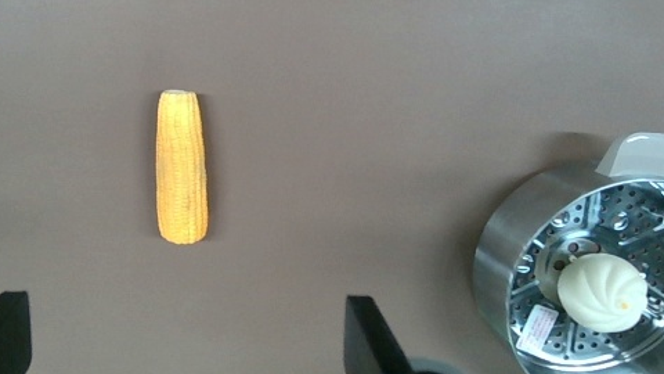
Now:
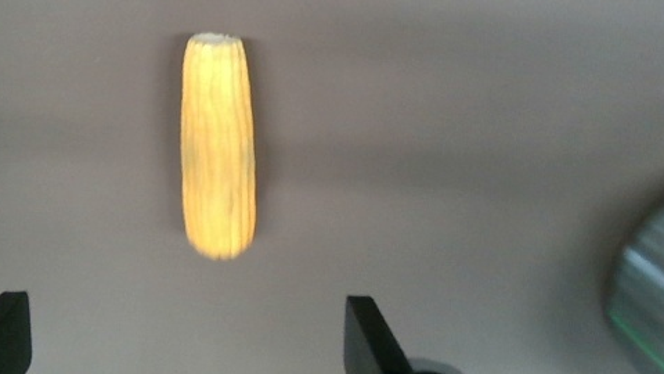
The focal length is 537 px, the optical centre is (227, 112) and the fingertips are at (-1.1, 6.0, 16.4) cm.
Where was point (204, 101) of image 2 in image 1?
[170, 130]
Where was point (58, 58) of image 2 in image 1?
[73, 110]
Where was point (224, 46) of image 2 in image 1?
[183, 94]
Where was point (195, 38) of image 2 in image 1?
[165, 91]
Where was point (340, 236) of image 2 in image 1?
[272, 235]
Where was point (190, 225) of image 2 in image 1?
[161, 220]
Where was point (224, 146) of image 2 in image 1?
[183, 161]
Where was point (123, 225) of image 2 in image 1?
[114, 229]
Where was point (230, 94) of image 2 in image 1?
[187, 125]
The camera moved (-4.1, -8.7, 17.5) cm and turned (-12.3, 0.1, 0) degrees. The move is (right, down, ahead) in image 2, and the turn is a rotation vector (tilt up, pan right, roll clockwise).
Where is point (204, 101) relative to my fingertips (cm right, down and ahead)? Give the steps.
In image 1: (170, 130)
Lens distortion: small
Corrected for the turn = (170, 130) rotated by (12.3, -0.1, 0) degrees = (168, 14)
Disparity in y = 14 − 101 = -87 px
Pixels from centre = 14 − 112 = -98 px
Depth = (focal length × move down − pixels from centre × move ahead) ÷ disparity = (537 × (-8.7) − (-98) × 17.5) ÷ (-87) = (-4671.9 − (-1715)) ÷ (-87) = -2956.9 ÷ (-87) = 34.0 cm
Right of the camera = (x − centre x) × depth ÷ focal length = (204 − 227) × 34.0 ÷ 537 = -1.5 cm
Down from the camera = (y − centre y) × depth ÷ focal length = (101 − 112) × 34.0 ÷ 537 = -0.7 cm
Offset = (right, down, depth) − fingertips = (-1.5, -0.7, 34.0) − (-1.1, 6.0, 16.4) = (-0.4, -6.7, 17.6) cm
Between the fingers? no
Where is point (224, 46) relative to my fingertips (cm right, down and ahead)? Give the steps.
In image 1: (183, 94)
Lens distortion: small
Corrected for the turn = (183, 94) rotated by (12.3, -0.1, 0) degrees = (181, -24)
Disparity in y = -24 − 46 = -70 px
Pixels from centre = -24 − 112 = -136 px
Depth = (focal length × move down − pixels from centre × move ahead) ÷ disparity = (537 × (-8.7) − (-136) × 17.5) ÷ (-70) = (-4671.9 − (-2380)) ÷ (-70) = -2291.9 ÷ (-70) = 32.7 cm
Right of the camera = (x − centre x) × depth ÷ focal length = (224 − 227) × 32.7 ÷ 537 = -0.2 cm
Down from the camera = (y − centre y) × depth ÷ focal length = (46 − 112) × 32.7 ÷ 537 = -4.0 cm
Offset = (right, down, depth) − fingertips = (-0.2, -4.0, 32.7) − (-1.1, 6.0, 16.4) = (0.9, -10.0, 16.3) cm
Between the fingers? no
